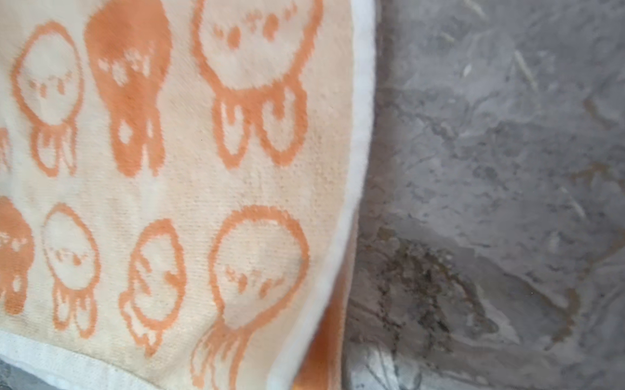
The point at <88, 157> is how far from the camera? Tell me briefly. Roughly 15.5 cm.
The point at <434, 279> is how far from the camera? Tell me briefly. Roughly 11.0 cm.
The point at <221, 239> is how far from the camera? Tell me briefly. Roughly 13.2 cm.
